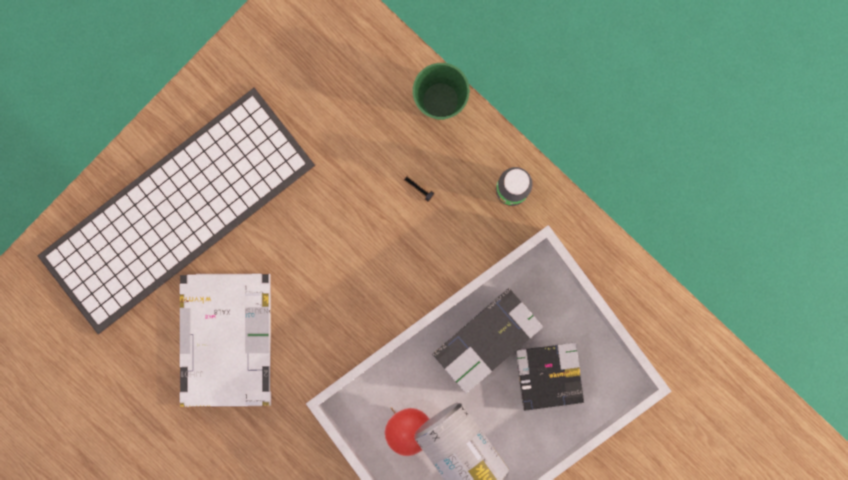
distant one of the spot at pixel column 45, row 194, the book near column 225, row 340: The spot at pixel column 45, row 194.
depth reading for the box near column 549, row 376: 2.33 m.
depth at the bottle near column 514, row 186: 2.25 m.
the spot at pixel column 518, row 417 depth: 2.36 m.
the spot at pixel column 190, row 48 distance from lens: 3.04 m.
the spot at pixel column 770, row 395 range from camera: 2.36 m.
